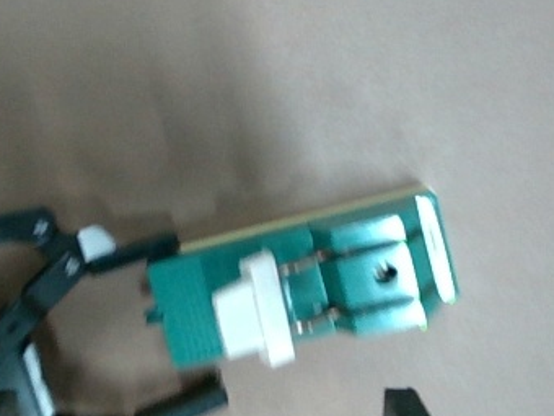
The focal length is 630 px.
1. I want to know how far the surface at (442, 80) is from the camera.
roughly 10.7 inches
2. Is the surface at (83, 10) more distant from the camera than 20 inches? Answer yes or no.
no
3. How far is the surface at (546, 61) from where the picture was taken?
roughly 10.6 inches
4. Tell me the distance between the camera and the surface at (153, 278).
roughly 9.9 inches
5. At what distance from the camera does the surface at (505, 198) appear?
roughly 10.9 inches
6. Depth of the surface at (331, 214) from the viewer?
roughly 10.3 inches
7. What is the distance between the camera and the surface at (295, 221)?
roughly 10.6 inches
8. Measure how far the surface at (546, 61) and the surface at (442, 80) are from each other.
roughly 1.7 inches
